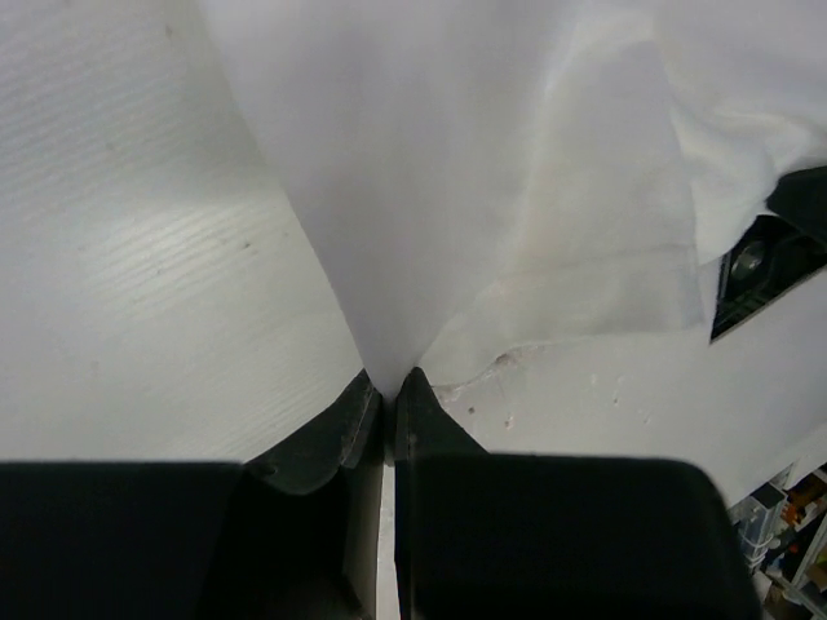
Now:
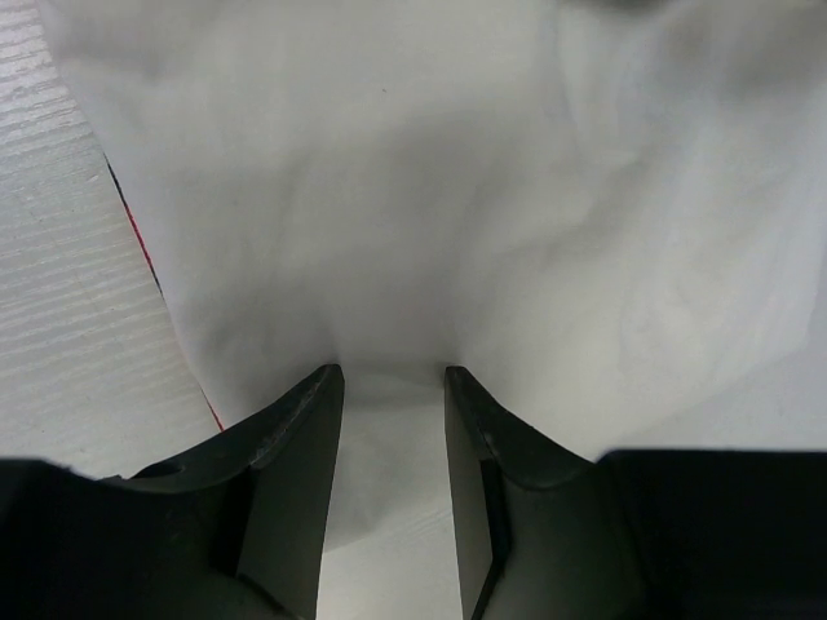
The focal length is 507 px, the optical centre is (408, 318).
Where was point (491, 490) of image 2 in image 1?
on the gripper
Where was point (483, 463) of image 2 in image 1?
on the gripper
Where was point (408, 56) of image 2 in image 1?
out of view
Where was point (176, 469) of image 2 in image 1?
on the gripper
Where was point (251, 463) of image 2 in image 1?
on the gripper
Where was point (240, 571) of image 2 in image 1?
on the gripper
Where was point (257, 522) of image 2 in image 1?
on the gripper
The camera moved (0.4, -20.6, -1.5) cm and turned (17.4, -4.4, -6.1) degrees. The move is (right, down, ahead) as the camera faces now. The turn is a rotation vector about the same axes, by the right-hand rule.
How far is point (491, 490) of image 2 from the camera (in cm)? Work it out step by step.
In image 1: it moves with the camera, so can't triangulate
Depth by eye ≈ 7.0 cm
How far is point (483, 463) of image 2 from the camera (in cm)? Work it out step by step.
In image 1: it moves with the camera, so can't triangulate
Depth by eye ≈ 7.7 cm
